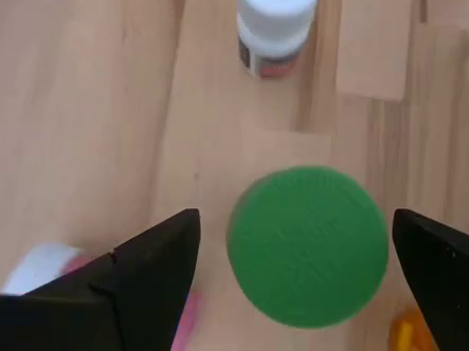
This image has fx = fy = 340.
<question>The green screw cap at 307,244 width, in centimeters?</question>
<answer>It measures about 4.4 cm.</answer>
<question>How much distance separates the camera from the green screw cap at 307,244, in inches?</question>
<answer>Close to 3.6 in.</answer>
